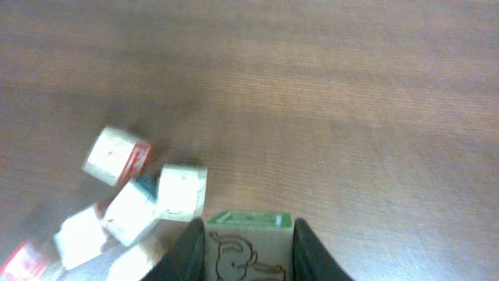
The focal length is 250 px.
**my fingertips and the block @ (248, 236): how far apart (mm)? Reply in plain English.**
16 mm away.

